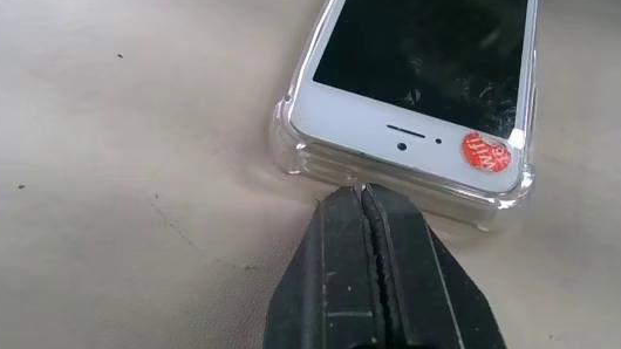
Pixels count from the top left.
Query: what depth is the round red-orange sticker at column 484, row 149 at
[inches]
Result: approximately 4.1 in
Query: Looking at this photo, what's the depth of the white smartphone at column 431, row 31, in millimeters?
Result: approximately 120 mm
